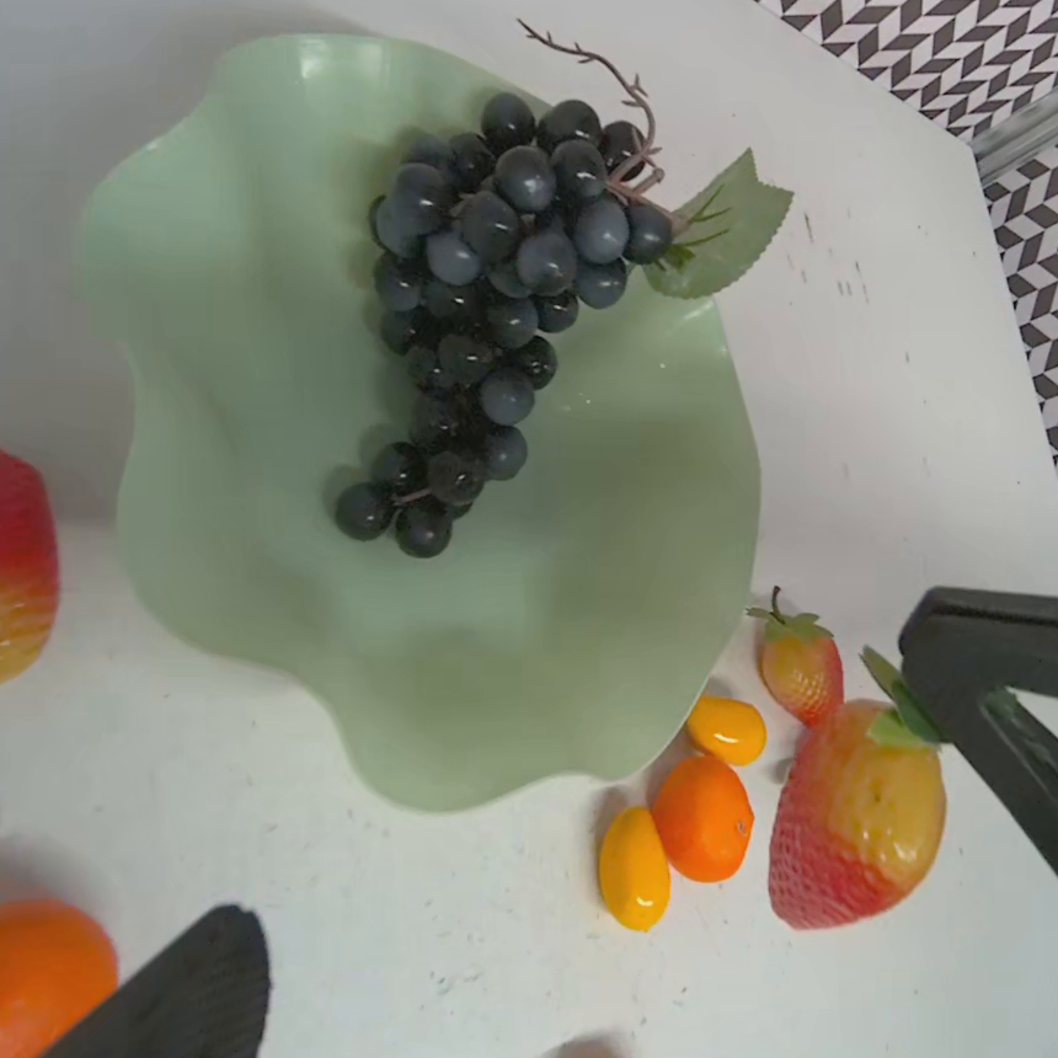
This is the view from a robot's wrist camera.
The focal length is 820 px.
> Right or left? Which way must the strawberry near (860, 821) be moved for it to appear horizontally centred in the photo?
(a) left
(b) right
(a) left
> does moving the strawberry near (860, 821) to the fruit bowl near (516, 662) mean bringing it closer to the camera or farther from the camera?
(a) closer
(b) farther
(b) farther
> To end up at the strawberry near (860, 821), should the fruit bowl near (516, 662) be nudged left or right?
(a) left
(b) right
(b) right
